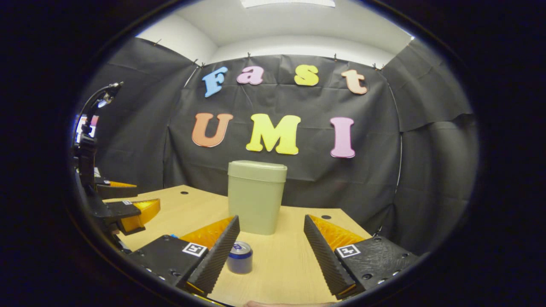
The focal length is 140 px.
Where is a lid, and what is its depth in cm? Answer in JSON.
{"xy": [243, 169], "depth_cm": 43.5}
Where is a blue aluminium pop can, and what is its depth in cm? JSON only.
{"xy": [239, 258], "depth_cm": 19.1}
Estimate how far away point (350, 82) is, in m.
0.775
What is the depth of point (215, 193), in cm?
88.6
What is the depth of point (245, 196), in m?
0.438
